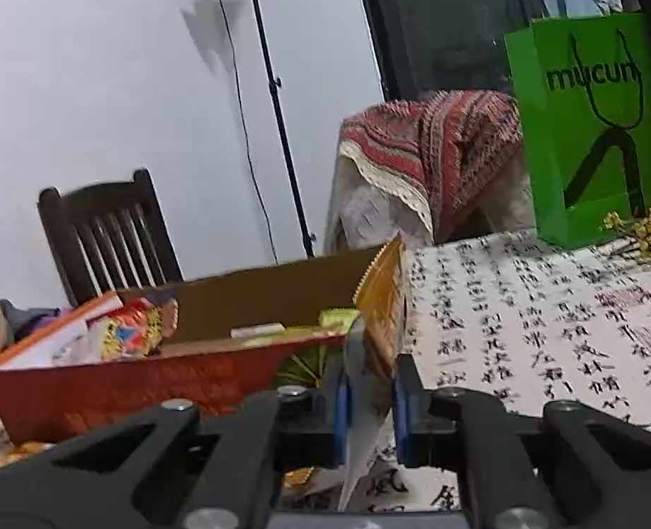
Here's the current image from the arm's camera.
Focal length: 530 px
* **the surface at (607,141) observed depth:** 0.54m
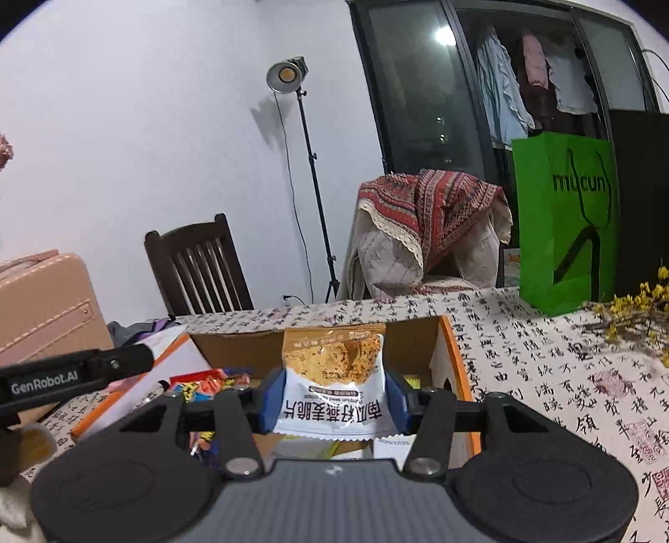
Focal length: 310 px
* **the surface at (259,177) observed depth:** 1.50m
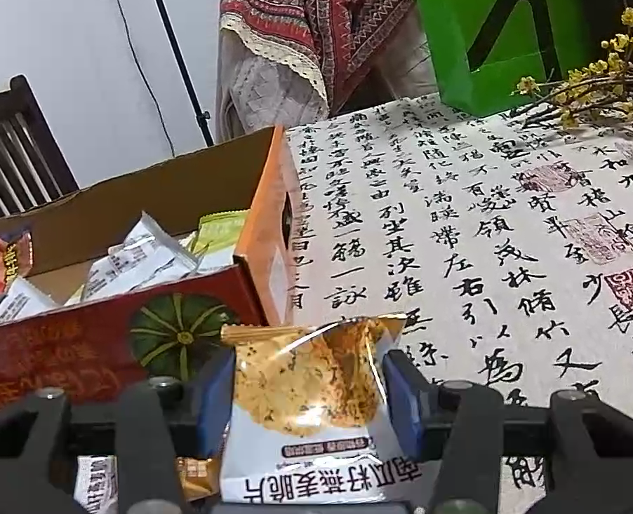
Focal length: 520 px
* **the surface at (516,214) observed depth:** 0.32m
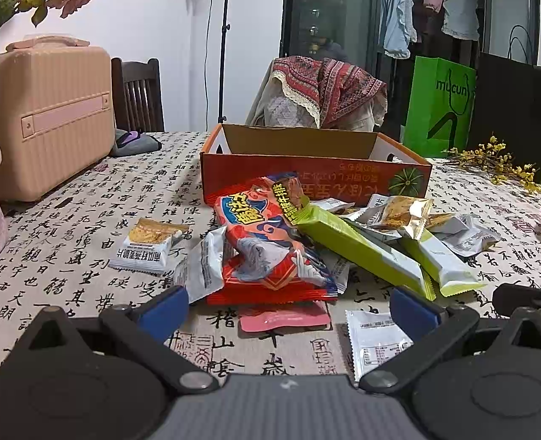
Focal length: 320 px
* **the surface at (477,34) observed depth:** 2.35m
